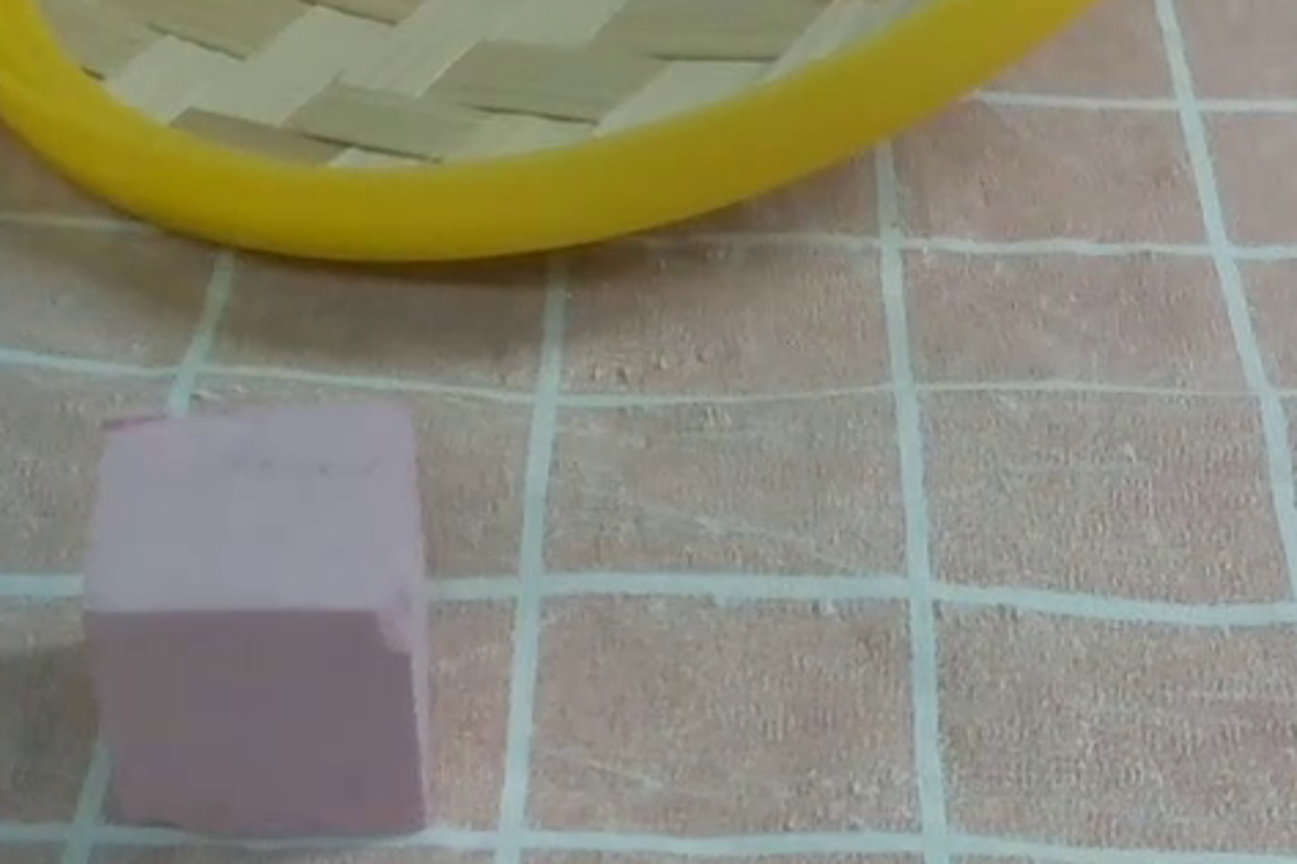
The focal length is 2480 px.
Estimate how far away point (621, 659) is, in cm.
30.4
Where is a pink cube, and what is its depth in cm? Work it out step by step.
Location: (261, 514)
Edges: (253, 411), (260, 833)
Apparent span = √((260 - 253)² + (833 - 411)²) = 422 px
Real span ≈ 4.7 cm
Distance from the camera = focal length · real span / apparent span = 2480 · 4.7 / 422 = 27.6 cm
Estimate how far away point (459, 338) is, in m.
0.349
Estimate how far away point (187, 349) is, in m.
0.346
